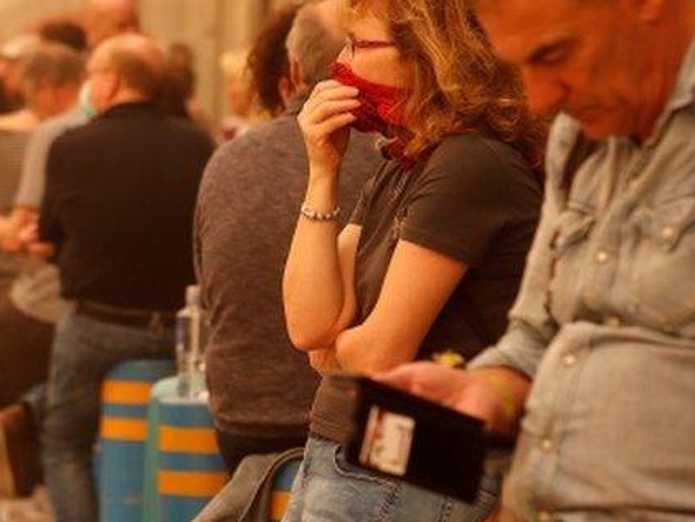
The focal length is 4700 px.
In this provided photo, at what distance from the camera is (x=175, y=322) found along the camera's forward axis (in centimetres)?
1546

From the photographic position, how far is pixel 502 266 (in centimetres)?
757

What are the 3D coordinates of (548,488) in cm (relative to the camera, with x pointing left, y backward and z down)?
(-23, -544, 26)

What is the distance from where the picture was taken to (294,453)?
887 cm

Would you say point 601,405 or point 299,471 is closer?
point 601,405

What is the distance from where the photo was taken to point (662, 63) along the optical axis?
539 centimetres

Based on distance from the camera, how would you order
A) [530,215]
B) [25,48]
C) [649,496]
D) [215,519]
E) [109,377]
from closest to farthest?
[649,496] → [530,215] → [215,519] → [109,377] → [25,48]

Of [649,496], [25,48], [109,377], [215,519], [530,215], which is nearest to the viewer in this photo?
[649,496]

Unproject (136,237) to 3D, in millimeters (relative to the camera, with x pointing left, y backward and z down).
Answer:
(692, -15407, -79)

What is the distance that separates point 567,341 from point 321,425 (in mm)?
2377

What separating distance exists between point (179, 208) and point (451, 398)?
32.2 ft

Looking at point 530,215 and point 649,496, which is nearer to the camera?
point 649,496

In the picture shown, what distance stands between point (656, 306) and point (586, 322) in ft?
0.71

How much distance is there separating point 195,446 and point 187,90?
7781 mm

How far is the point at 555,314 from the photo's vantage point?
5684 millimetres

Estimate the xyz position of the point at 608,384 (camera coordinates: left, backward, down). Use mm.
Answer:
(-296, -5354, 140)

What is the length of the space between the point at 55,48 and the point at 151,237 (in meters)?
3.26

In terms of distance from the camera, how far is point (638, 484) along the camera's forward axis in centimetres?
526

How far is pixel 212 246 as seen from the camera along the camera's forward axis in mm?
9437

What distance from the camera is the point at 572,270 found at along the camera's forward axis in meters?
5.60

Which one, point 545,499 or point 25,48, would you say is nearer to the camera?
point 545,499

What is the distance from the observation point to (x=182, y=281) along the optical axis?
609 inches

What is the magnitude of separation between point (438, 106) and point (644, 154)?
2.42m
